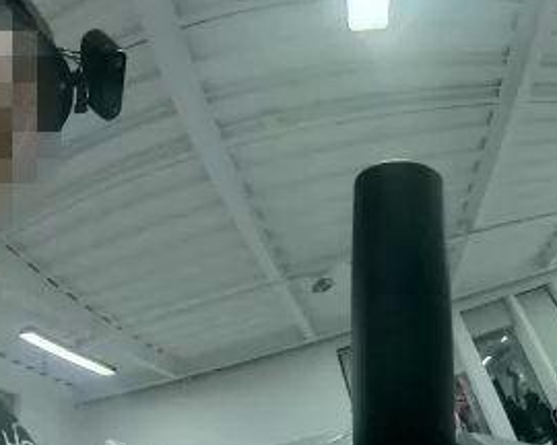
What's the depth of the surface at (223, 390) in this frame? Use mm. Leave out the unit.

3673

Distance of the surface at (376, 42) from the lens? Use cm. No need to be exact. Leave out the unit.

152

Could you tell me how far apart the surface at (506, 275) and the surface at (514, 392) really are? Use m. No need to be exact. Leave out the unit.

1.62

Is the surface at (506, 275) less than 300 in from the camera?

yes

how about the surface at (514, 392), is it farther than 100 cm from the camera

yes

